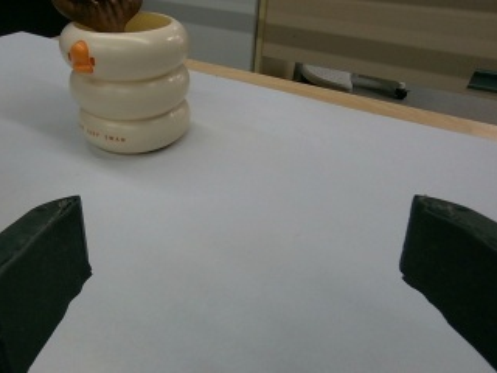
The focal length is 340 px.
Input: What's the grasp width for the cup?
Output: 3.7 in.
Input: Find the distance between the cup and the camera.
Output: 10.1 in.
